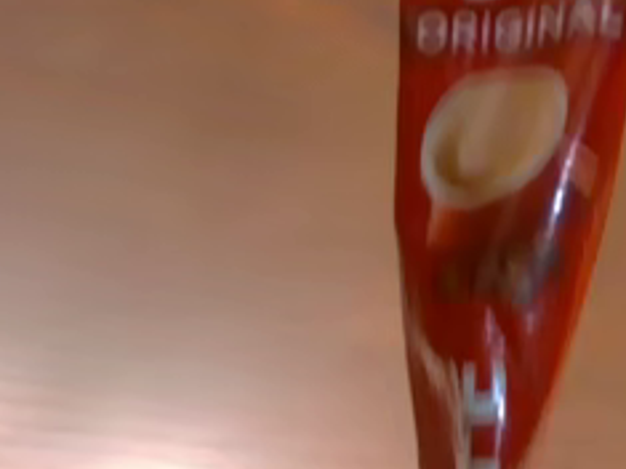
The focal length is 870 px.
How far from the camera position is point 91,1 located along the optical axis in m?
0.284

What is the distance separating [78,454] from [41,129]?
0.108 metres

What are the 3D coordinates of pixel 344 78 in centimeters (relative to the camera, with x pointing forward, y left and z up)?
(30.2, -1.2, 5.4)

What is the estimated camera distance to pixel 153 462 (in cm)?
31.2

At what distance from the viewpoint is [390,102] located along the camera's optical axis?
30.6cm

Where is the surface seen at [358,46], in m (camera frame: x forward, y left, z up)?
(0.301, -0.016, 0.065)

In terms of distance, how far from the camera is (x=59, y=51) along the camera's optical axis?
0.285m

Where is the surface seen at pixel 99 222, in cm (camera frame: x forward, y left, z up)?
(29.5, 6.6, 0.4)

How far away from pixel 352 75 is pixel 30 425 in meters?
0.156

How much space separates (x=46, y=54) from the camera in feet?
0.934

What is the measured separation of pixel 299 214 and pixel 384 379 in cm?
7.0

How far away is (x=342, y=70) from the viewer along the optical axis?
30.1 centimetres

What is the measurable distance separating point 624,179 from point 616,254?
0.030 m

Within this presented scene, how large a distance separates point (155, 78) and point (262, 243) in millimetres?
64

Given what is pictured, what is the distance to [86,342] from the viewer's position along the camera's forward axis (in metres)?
0.301

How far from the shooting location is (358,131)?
1.002 feet

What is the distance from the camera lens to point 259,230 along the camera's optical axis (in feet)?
1.000

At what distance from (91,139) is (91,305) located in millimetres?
54
